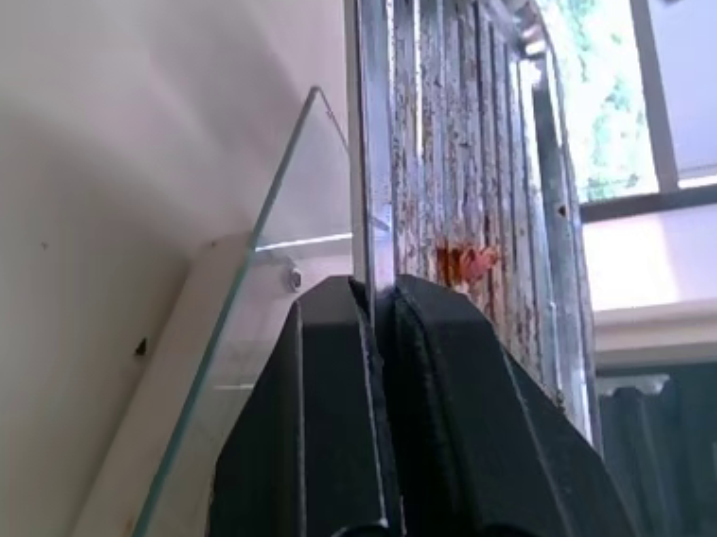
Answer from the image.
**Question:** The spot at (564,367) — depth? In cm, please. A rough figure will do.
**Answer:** 23

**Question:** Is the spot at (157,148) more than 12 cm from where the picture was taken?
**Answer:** yes

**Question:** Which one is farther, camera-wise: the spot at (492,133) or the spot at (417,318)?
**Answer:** spot at (492,133)

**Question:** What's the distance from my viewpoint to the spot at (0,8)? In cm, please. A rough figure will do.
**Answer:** 18

